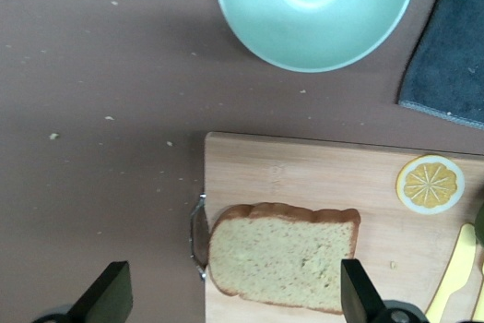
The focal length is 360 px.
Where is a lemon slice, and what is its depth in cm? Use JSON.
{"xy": [430, 182], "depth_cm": 31.9}
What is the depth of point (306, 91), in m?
0.321
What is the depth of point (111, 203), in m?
0.386
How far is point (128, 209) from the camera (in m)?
0.387
